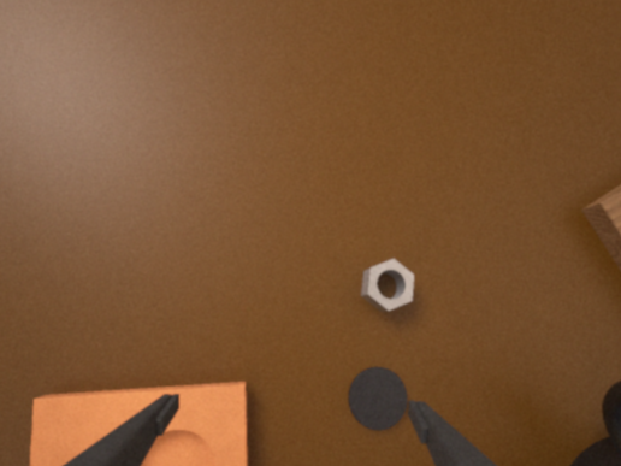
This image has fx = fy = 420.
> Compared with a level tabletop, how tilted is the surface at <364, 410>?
0°
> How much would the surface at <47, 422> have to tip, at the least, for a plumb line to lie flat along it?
90°
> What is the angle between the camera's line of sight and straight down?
16°
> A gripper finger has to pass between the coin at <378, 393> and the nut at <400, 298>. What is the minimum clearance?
1 in
